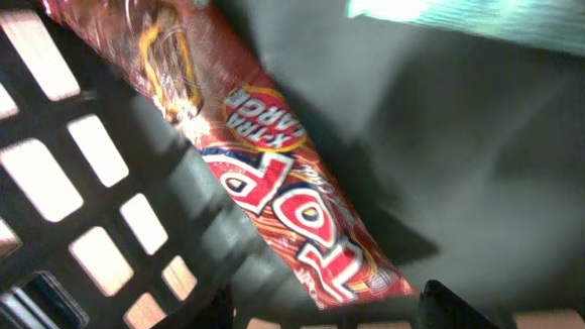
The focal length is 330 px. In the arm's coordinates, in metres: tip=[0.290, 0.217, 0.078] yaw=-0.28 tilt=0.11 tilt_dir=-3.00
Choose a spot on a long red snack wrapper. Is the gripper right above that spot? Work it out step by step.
Long red snack wrapper: pixel (273, 172)
Going straight down, the gripper lands at: (333, 219)
Gap right in the image ~ -0.023 m
Gap up in the image ~ 0.018 m
Image right, in the arm's axes = (cos(yaw), sin(yaw)) = (cos(-0.28), sin(-0.28)) = (0.961, -0.276)
Image up, in the arm's axes = (-sin(yaw), cos(yaw)) = (0.276, 0.961)
Move = gap right * image right + gap up * image up = -0.023 * (0.961, -0.276) + 0.018 * (0.276, 0.961) = (-0.017, 0.024) m
Goal = tip + move = (0.290, 0.217) + (-0.017, 0.024) = (0.273, 0.241) m
Distance to move = sqrt((-0.017)**2 + 0.024**2) = 0.029 m
Lined up (within 0.02 m)? 0.029 >= 0.02, so no
